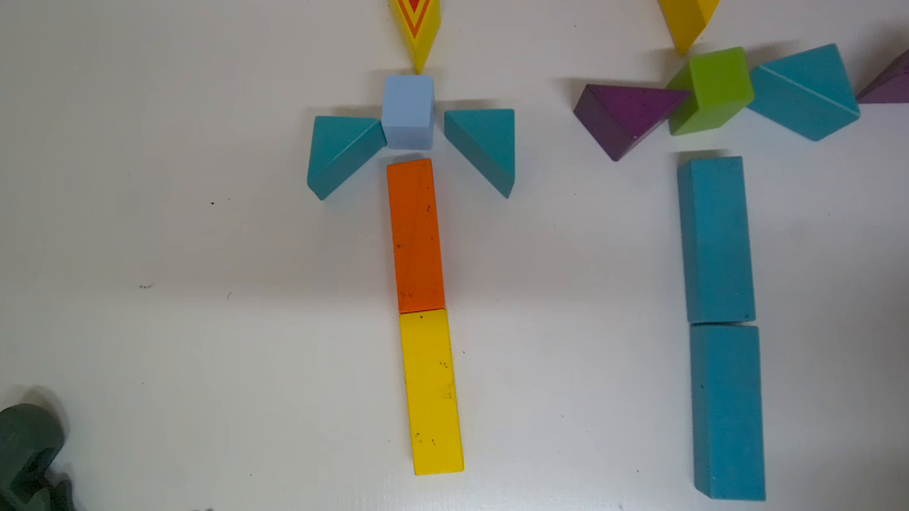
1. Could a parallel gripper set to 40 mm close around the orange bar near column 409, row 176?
Yes.
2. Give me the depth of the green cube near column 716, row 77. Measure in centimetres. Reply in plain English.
In camera coordinates, the green cube near column 716, row 77 has a depth of 22.5 cm.
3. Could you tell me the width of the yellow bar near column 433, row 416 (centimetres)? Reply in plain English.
Edge to edge, the yellow bar near column 433, row 416 spans 2.9 cm.
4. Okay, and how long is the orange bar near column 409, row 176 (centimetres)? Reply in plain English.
The estimate for the length of the orange bar near column 409, row 176 is 8.8 cm.
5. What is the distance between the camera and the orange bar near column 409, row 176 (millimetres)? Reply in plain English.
The z-distance from the camera to the orange bar near column 409, row 176 is 254 mm.
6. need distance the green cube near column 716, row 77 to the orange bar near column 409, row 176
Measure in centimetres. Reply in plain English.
The distance from the green cube near column 716, row 77 to the orange bar near column 409, row 176 is 17.8 cm.
